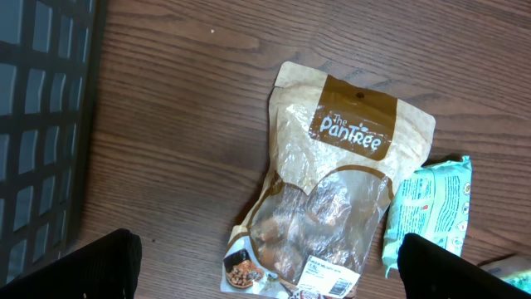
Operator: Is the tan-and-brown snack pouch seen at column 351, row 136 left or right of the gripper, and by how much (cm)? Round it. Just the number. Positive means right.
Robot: 7
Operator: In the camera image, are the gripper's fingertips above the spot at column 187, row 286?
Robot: yes
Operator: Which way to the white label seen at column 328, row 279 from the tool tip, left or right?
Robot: right
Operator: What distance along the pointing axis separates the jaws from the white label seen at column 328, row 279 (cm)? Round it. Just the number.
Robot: 10
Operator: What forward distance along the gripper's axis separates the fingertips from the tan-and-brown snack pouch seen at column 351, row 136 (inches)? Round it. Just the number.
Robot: 6
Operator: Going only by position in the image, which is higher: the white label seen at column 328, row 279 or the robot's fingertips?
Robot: the robot's fingertips
